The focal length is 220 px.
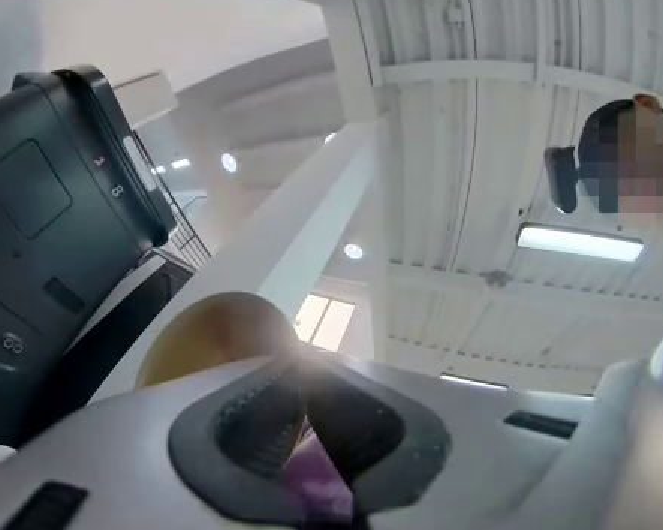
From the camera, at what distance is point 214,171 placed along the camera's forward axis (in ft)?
15.931

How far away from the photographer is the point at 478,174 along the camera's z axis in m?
1.482

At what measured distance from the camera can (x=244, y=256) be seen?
22.23 inches

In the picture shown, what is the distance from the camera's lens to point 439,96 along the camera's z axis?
1.201m

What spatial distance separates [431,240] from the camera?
209.6 centimetres

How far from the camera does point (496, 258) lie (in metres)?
1.940

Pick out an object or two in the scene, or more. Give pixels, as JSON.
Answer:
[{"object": "cloth", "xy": [330, 505]}, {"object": "bowl", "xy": [217, 334]}]

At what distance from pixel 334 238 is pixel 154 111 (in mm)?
1422

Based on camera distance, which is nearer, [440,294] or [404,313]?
[440,294]

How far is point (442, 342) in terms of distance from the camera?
334.2cm

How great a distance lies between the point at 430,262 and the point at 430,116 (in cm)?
142.4

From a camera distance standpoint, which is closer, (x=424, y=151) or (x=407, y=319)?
(x=424, y=151)

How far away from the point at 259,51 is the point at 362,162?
184.6cm

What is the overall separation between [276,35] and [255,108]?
3.434m

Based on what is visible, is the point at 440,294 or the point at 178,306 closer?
the point at 178,306

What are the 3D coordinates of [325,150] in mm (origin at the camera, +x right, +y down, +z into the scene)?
(-19, -564, 1033)

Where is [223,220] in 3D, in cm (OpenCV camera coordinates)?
(-289.6, -117.2, 558.0)

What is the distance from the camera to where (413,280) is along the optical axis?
2313mm
